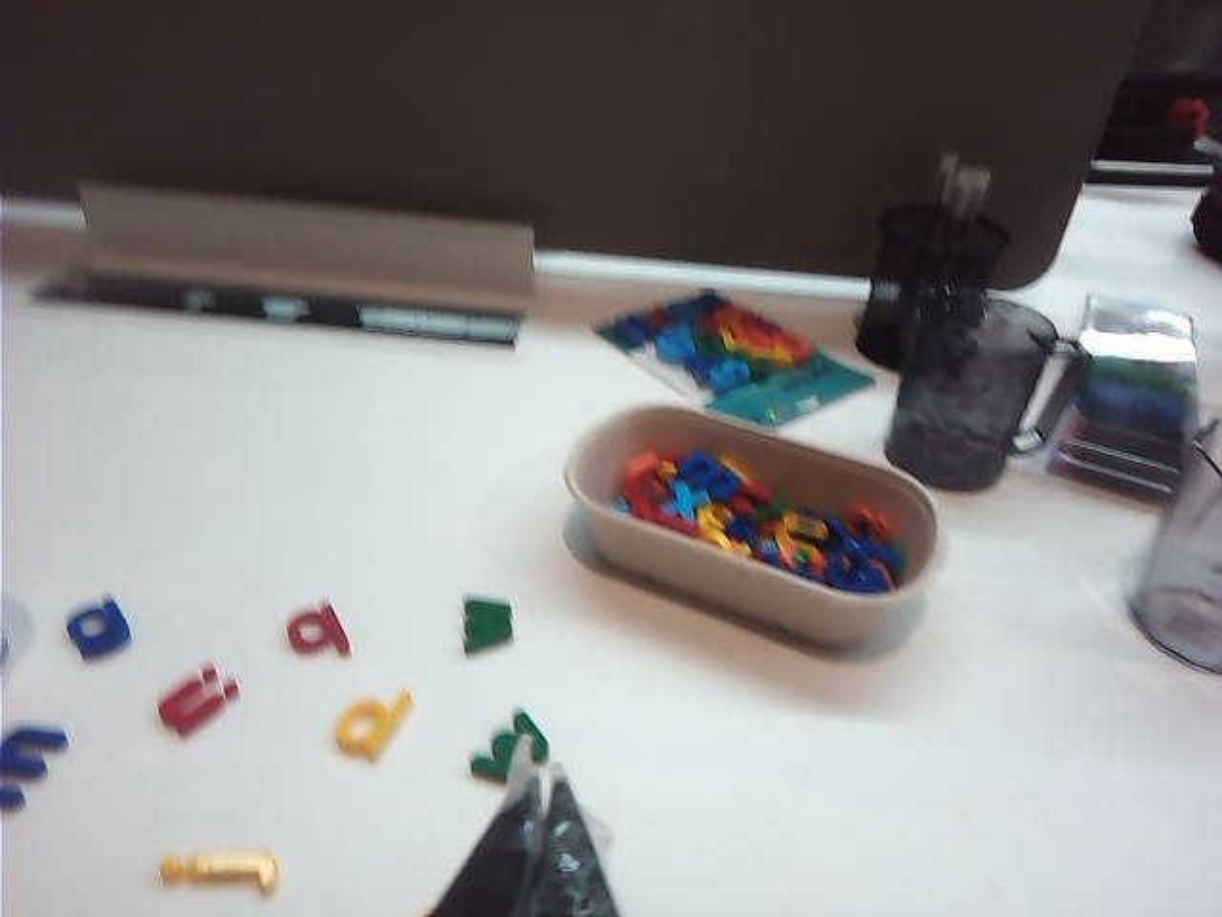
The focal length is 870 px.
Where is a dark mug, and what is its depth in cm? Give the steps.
Pixel: (982, 348)
Opposite edges: (951, 488), (1012, 305)
Apparent size = sqrt((1012 - 951)**2 + (488 - 305)**2) = 193 px
Actual size ~ 11.3 cm
Distance from the camera = focal length * actual size / apparent size = 870 * 11.3 / 193 = 50.9 cm
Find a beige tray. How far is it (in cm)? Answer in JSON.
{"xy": [829, 482], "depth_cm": 47.2}
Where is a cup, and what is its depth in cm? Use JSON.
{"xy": [1177, 600], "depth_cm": 41.9}
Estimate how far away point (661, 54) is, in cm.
63.1
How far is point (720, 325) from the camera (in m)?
0.661
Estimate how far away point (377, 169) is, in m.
0.699
